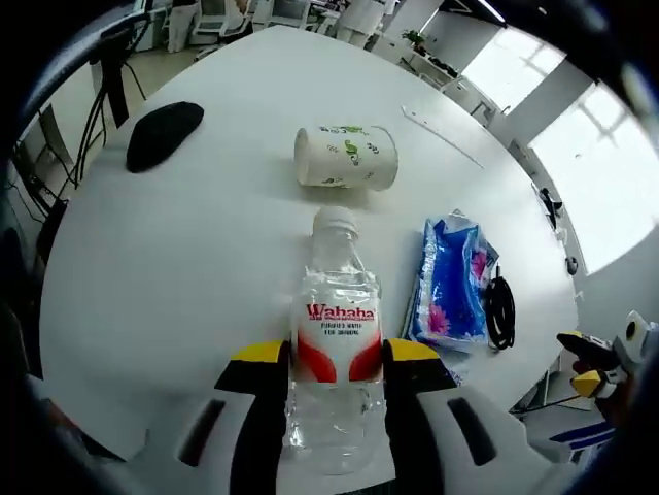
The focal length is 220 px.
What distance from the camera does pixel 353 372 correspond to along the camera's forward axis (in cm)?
9.1

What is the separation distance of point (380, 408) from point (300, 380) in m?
0.097

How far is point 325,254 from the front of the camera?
0.123 meters

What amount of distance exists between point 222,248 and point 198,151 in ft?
0.370

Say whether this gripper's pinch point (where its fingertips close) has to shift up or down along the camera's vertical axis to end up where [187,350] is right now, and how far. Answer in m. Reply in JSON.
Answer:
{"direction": "down", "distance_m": 0.020}

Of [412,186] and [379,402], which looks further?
[412,186]

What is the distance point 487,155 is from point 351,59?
1.810ft

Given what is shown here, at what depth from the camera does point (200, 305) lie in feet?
0.414

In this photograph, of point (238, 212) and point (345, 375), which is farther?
point (238, 212)

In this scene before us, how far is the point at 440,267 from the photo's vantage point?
199 millimetres

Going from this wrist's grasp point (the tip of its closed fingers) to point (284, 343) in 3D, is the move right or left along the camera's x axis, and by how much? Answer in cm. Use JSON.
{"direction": "left", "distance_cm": 2.4}

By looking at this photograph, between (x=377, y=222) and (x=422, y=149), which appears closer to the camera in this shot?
(x=377, y=222)

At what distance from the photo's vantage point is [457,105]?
786 mm

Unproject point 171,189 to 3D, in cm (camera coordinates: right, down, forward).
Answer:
(-14.6, -5.0, 14.7)

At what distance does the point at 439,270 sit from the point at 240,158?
225mm

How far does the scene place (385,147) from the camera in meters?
0.176

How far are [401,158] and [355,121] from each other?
90 mm

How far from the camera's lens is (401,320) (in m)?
0.182

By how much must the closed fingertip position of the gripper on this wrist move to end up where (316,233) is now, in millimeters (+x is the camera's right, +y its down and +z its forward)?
(-10, -58, 9)

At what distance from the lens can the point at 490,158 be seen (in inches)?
22.95

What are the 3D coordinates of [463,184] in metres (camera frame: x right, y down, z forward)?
(0.245, -0.119, 0.355)

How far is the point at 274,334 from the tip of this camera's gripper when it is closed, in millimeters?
46

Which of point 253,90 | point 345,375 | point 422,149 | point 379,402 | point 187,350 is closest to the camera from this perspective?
point 345,375

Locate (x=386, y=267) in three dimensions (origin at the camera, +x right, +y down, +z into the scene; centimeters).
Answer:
(4.7, 2.0, 20.0)

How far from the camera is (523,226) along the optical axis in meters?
0.468

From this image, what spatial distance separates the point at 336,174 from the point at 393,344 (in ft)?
0.448

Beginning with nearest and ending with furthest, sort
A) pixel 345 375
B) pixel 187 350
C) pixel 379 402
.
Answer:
pixel 345 375 < pixel 187 350 < pixel 379 402
